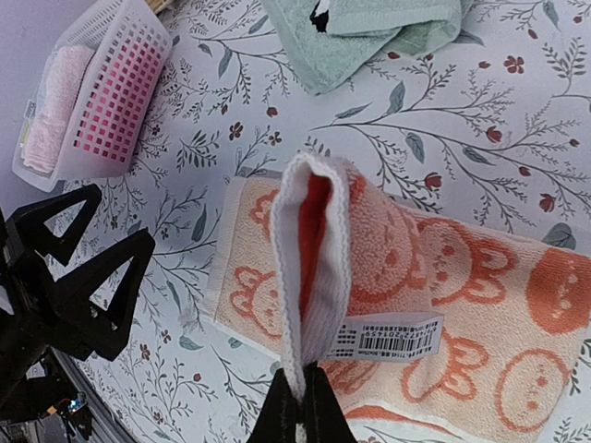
The depth of pixel <224, 190> is 268mm.
The estimated distance from pixel <296, 361> to pixel <123, 280> is 151mm.
Of pixel <175, 151> and pixel <539, 43>, the one with the larger depth is pixel <175, 151>.
Going straight from pixel <224, 190> to pixel <539, 43> covers 284mm.
Of pixel <296, 361> and pixel <123, 280>, the camera is farther from pixel <123, 280>.
Measured point to point, pixel <182, 123> and pixel <284, 397> are 305mm apart.
The depth of pixel <284, 397> is 73mm.
